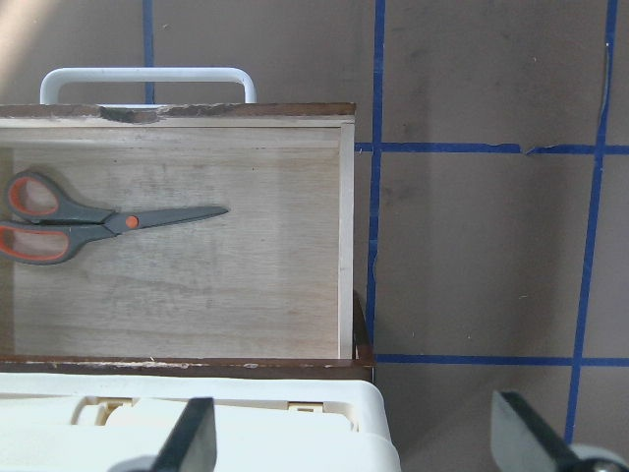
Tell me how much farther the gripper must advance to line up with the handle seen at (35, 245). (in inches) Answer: It's 8.7 in.
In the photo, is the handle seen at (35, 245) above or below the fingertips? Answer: In the photo, the handle seen at (35, 245) is above the fingertips.
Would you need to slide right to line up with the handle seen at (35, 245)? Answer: No
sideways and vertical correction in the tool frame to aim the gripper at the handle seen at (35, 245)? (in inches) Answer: Go 9.8 in to the left and 1.1 in up.
